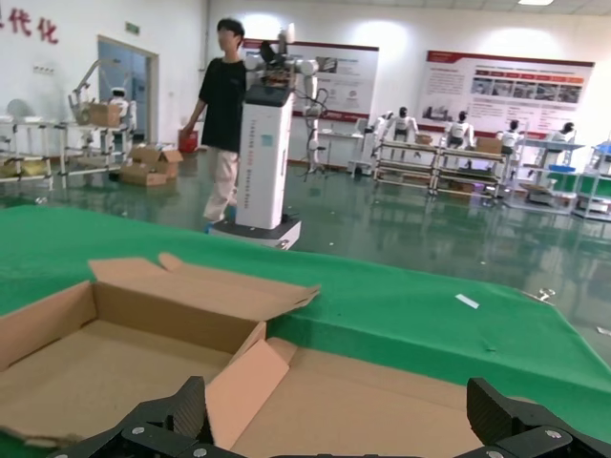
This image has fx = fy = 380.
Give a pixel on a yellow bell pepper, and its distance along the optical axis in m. No yellow bell pepper in view.
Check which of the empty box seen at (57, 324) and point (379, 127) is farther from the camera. Point (379, 127).
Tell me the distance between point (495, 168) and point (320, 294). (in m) 6.0 meters.
